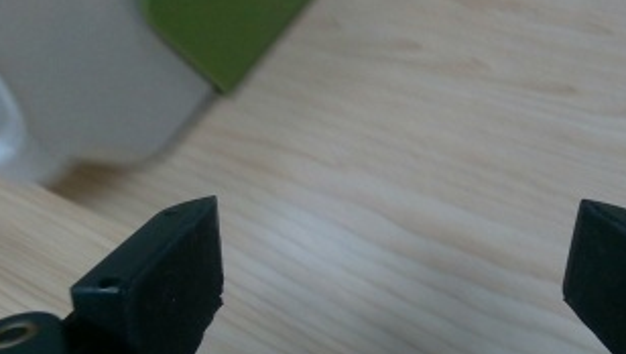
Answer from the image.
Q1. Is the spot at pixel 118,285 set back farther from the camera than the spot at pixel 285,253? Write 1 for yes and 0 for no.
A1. 0

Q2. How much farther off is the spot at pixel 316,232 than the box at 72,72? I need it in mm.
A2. roughly 25 millimeters

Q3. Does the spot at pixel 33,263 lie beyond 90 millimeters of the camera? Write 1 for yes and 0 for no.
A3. 1

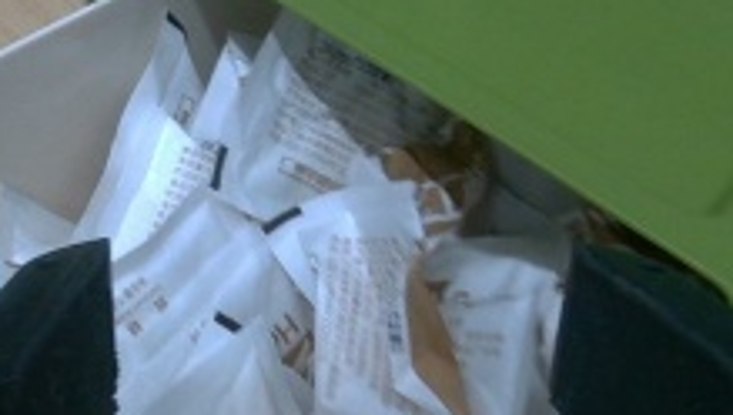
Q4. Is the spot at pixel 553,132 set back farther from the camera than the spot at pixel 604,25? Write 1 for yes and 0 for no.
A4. 0

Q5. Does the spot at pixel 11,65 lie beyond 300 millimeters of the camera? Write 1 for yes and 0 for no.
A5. 0

